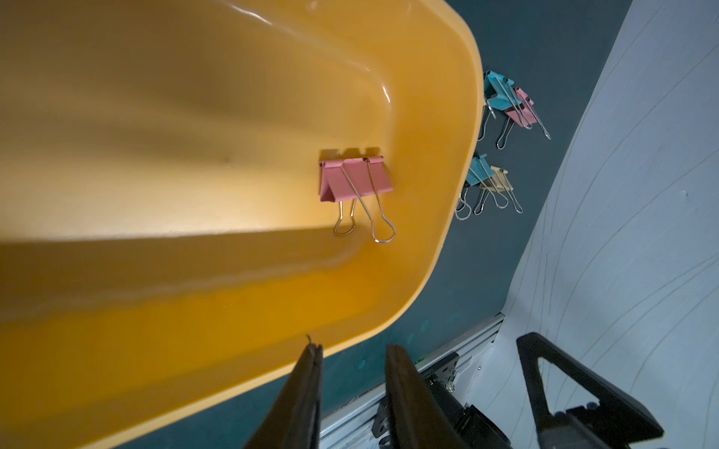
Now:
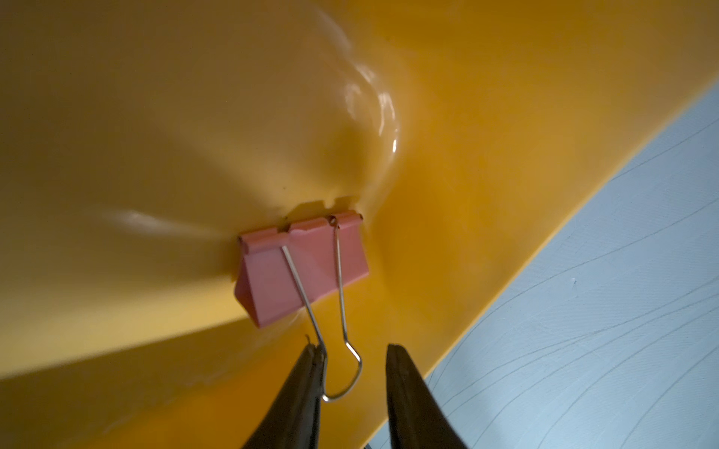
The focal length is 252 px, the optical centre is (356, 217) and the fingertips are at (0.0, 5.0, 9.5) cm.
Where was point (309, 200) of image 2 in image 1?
[351, 147]
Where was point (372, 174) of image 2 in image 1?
[382, 132]
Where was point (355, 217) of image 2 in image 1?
[378, 157]
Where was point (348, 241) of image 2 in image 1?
[377, 170]
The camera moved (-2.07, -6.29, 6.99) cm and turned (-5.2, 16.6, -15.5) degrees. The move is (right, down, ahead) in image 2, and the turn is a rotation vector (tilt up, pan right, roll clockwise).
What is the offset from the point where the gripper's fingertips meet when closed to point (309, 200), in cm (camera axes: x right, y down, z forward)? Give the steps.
In image 1: (351, 147)
Lens distortion: small, but non-square pixels can throw off triangulation
Depth ≈ 8.9 cm
Right of the camera = (x - centre x) * depth / focal length = (309 - 356) * 8.9 / 252 = -1.7 cm
Down from the camera = (y - centre y) * depth / focal length = (200 - 217) * 8.9 / 252 = -0.6 cm
From the fingertips = (right, down, depth) - fingertips = (-1.7, -0.6, 8.9) - (0.0, 5.0, 9.5) = (-1.7, -5.6, -0.6) cm
Between the fingers? no
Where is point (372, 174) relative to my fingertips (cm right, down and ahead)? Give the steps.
In image 1: (382, 132)
Lens distortion: small, but non-square pixels can throw off triangulation
Depth ≈ 10.1 cm
Right of the camera = (x - centre x) * depth / focal length = (372 - 356) * 10.1 / 252 = 0.6 cm
Down from the camera = (y - centre y) * depth / focal length = (174 - 217) * 10.1 / 252 = -1.7 cm
From the fingertips = (right, down, depth) - fingertips = (0.6, -1.7, 10.1) - (0.0, 5.0, 9.5) = (0.6, -6.7, 0.6) cm
Between the fingers? no
